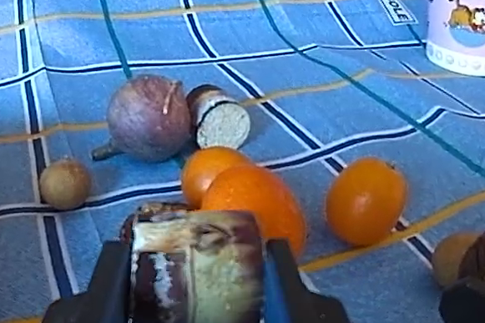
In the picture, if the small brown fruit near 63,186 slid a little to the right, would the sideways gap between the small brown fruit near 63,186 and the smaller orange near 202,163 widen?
no
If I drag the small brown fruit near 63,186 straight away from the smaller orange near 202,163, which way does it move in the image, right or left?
left
